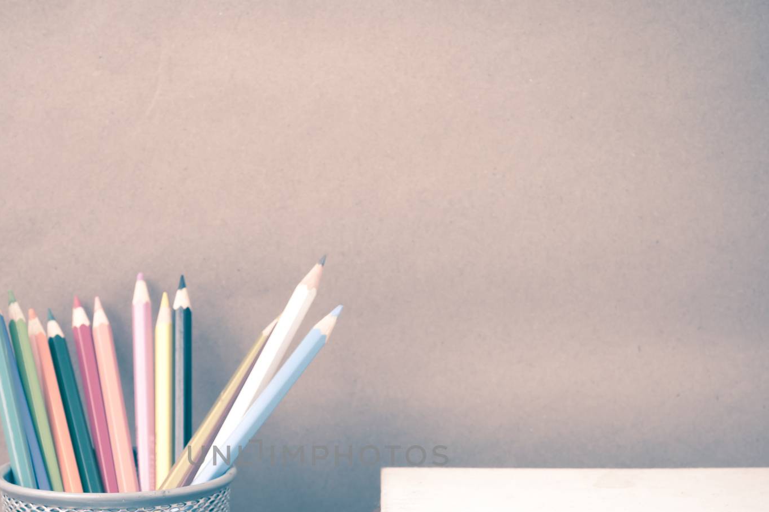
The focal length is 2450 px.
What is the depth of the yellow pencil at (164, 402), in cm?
85.1
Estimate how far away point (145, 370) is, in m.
0.85
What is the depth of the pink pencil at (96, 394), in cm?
85.4
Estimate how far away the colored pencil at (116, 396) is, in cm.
85.0
